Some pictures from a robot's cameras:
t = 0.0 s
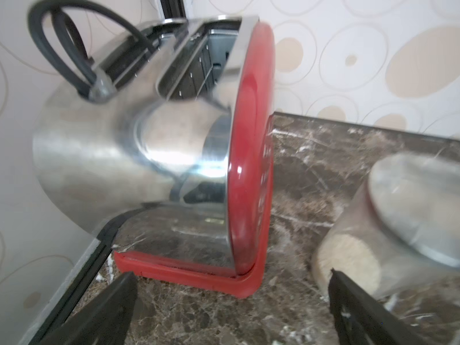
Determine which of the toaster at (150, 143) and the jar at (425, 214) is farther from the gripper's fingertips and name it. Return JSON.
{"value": "jar"}
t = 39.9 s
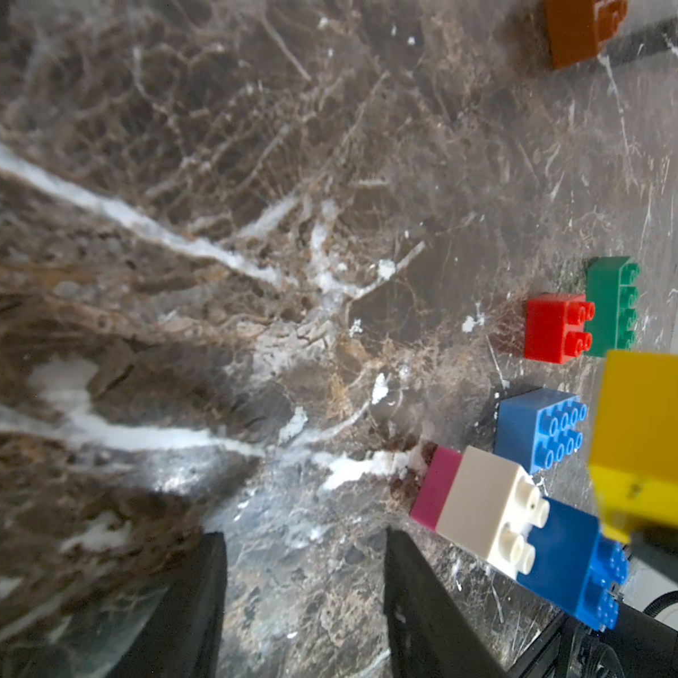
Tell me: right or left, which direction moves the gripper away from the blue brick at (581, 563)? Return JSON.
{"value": "left"}
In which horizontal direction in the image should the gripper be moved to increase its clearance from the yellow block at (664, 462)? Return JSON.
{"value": "left"}
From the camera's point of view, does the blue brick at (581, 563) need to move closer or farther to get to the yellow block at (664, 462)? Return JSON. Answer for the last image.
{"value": "closer"}
